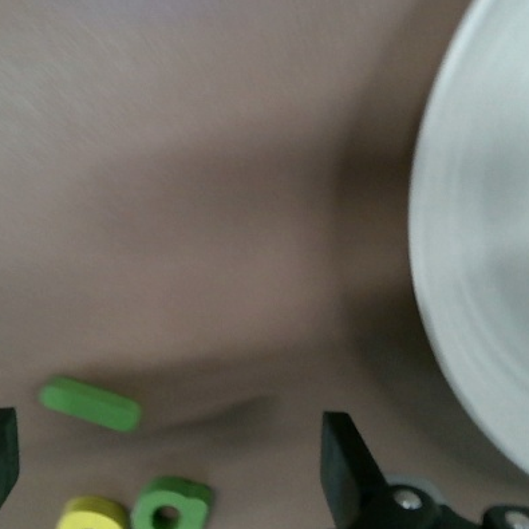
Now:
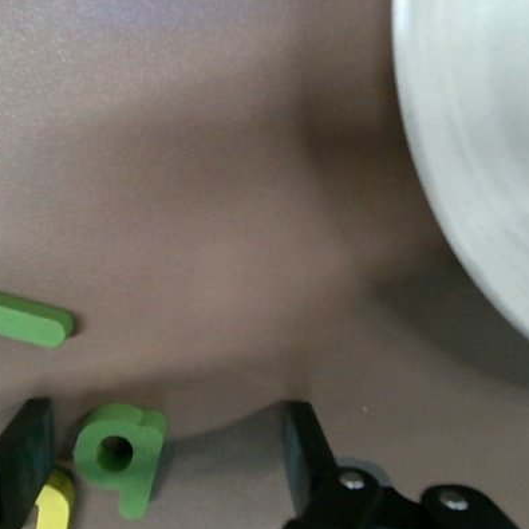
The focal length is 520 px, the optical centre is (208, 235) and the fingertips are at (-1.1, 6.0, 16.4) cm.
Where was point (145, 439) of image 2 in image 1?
[190, 507]
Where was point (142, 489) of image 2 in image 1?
out of view
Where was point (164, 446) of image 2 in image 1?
[206, 515]
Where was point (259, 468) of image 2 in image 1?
out of view
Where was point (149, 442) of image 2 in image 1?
[194, 510]
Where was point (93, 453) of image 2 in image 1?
[148, 519]
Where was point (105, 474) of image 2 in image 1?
out of view
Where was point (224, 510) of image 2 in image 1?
out of view
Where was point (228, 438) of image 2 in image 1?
[259, 510]
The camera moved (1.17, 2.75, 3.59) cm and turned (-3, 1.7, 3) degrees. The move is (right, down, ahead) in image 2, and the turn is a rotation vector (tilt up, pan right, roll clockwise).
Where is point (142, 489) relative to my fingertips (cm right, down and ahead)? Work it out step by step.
In image 1: out of view, so can't triangulate
Depth ≈ 14.8 cm
Right of the camera = (x - centre x) × depth / focal length = (142 - 208) × 14.8 / 520 = -1.9 cm
Down from the camera = (y - centre y) × depth / focal length = (489 - 235) × 14.8 / 520 = 7.2 cm
Offset = (right, down, depth) - fingertips = (-1.9, 7.2, 14.8) - (-1.1, 6.0, 16.4) = (-0.8, 1.2, -1.6) cm
Between the fingers? maybe
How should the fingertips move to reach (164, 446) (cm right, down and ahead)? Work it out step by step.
In image 1: (206, 515)
Lens distortion: small
With the camera's turn undone = (206, 515) rotated by (3, -1.7, -3) degrees = (204, 481)
Parallax in x = 204 - 164 = 40 px
Pixels from centre = 204 - 208 = -4 px
Depth = (focal length × move right - pixels from centre × move ahead) / parallax = (520 × 1.17 - (-4) × 3.59) / 40 = (608.4 - (-14.36)) / 40 = 622.76 / 40 = 15.6 cm
Right of the camera = (x - centre x) × depth / focal length = (164 - 208) × 15.6 / 520 = -1.3 cm
Down from the camera = (y - centre y) × depth / focal length = (446 - 235) × 15.6 / 520 = 6.3 cm
Offset = (right, down, depth) - fingertips = (-1.3, 6.3, 15.6) - (-1.1, 6.0, 16.4) = (-0.2, 0.3, -0.8) cm
Between the fingers? yes
